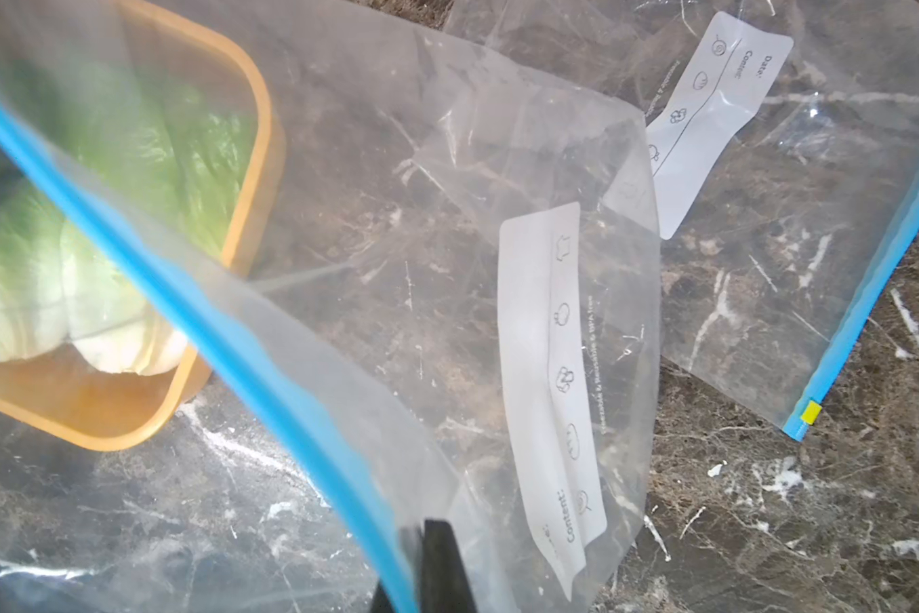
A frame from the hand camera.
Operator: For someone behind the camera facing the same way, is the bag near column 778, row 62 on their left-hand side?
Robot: No.
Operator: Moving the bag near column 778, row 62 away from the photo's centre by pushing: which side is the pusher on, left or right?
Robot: Left.
